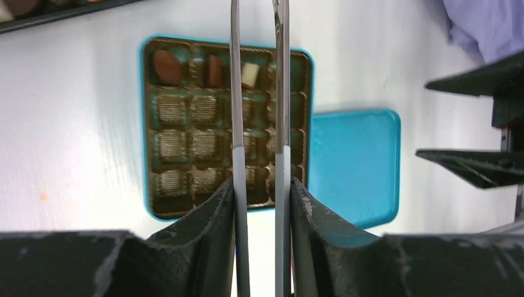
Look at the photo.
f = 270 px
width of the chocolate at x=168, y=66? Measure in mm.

That'd be about 26 mm.

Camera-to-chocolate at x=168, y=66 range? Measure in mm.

273 mm, roughly.

